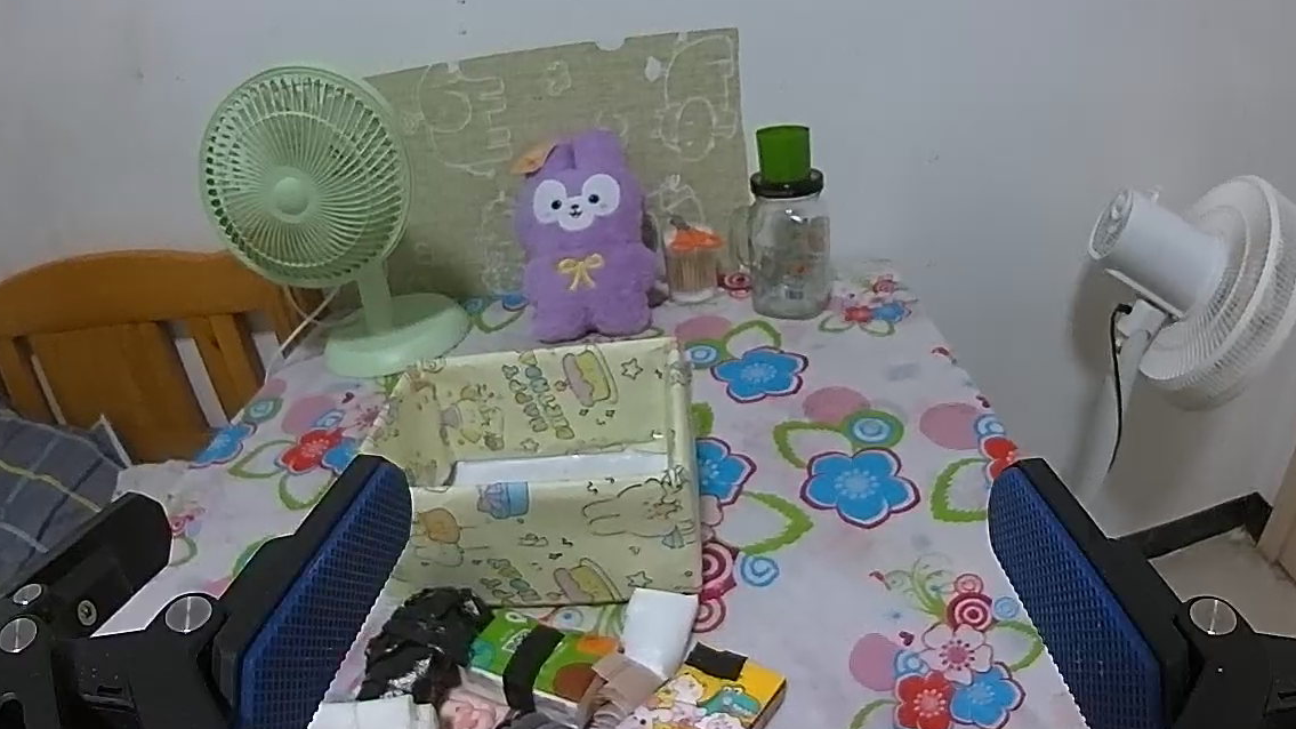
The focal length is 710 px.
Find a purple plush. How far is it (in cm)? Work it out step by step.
Location: (590, 271)
Edges: (521, 242), (641, 228)
Apparent size = sqrt((641 - 521)^2 + (242 - 228)^2) = 121 px
Actual size ≈ 12.6 cm
Distance from the camera = focal length * actual size / apparent size = 710 * 12.6 / 121 = 73.9 cm
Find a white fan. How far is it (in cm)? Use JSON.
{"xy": [1218, 277], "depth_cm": 63.3}
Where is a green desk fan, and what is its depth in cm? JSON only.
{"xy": [305, 168], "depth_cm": 54.5}
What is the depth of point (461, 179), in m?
0.79
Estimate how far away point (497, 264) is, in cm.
82.4
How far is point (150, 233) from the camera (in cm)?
77.9
